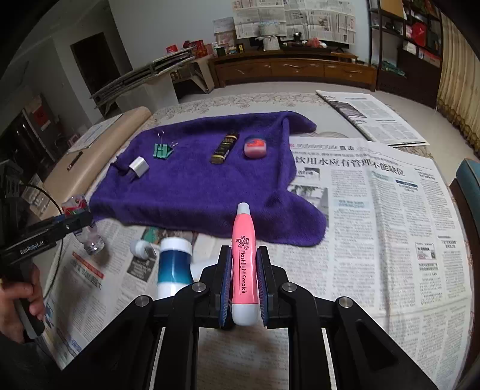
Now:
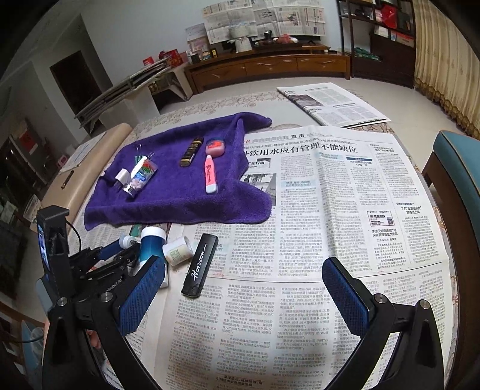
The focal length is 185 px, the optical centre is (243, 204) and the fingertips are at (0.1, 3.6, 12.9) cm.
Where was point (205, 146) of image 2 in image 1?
[243, 143]
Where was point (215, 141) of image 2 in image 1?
[256, 139]
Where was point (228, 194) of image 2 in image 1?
[283, 210]
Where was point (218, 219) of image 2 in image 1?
[262, 236]
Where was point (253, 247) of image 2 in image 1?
[303, 275]
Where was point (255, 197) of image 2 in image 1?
[311, 216]
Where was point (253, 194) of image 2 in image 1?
[310, 213]
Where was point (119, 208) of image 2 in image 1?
[133, 206]
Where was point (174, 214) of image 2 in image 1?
[206, 224]
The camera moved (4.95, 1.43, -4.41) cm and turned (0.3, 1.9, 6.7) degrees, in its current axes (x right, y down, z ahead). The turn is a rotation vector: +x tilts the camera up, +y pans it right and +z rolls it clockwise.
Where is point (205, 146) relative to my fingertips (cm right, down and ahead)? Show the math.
In image 1: (243, 143)
Lens distortion: too large to triangulate
Estimated depth ~ 33.9 cm
Right of the camera ~ -7.4 cm
Down from the camera ~ -11.2 cm
Offset = (right, down, depth) - fingertips = (-7.4, -11.2, 33.9) - (0.1, 3.6, 12.9) = (-7.5, -14.8, 21.0) cm
Would the fingertips close on that exact spot? no
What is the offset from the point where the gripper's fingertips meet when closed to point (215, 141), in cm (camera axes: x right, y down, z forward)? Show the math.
In image 1: (256, 139)
Lens distortion: too large to triangulate
Estimated depth ~ 31.3 cm
Right of the camera ~ -5.0 cm
Down from the camera ~ -11.3 cm
Offset = (right, down, depth) - fingertips = (-5.0, -11.3, 31.3) - (0.1, 3.6, 12.9) = (-5.1, -14.9, 18.4) cm
Would the fingertips close on that exact spot? no
